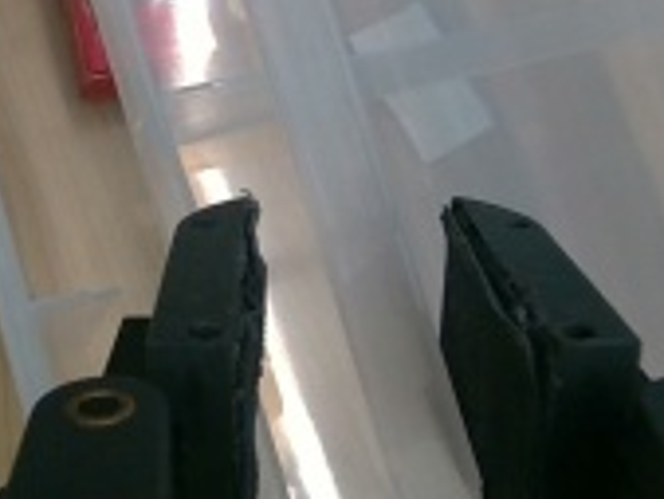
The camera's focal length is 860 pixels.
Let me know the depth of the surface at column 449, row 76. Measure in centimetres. 20.0
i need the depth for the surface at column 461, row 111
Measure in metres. 0.199
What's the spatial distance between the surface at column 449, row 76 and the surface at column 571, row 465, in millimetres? 134
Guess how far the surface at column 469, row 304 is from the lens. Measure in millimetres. 97
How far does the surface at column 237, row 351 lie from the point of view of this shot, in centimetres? 8.2
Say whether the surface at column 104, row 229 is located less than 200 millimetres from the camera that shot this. no
